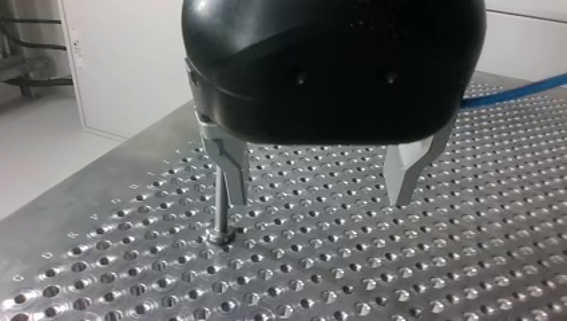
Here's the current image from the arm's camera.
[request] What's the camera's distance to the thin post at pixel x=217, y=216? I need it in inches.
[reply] Approximately 10.3 inches.
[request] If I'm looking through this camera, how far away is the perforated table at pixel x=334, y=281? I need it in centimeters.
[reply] Close to 25.0 centimeters.
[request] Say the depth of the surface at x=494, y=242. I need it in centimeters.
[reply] The surface at x=494, y=242 sits about 30.3 centimeters away.
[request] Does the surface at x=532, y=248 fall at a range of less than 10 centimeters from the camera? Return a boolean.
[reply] False
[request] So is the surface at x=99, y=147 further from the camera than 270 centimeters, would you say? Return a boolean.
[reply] False
